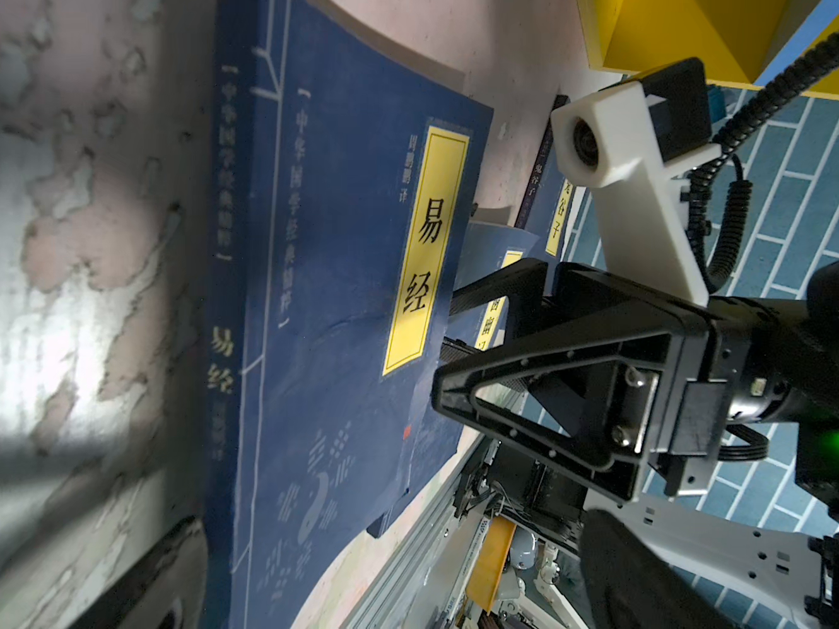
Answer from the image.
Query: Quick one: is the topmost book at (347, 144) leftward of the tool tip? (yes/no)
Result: yes
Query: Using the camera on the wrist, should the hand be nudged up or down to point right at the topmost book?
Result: up
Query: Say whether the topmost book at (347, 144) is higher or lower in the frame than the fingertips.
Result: higher
